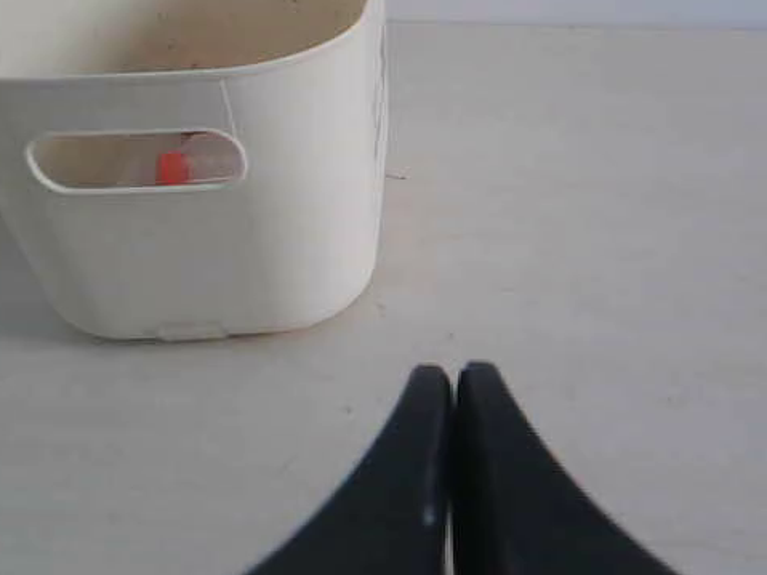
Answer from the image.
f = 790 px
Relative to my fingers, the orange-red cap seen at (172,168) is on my left.
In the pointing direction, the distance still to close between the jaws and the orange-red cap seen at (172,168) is 14 inches.
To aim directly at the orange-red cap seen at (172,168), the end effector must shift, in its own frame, down.
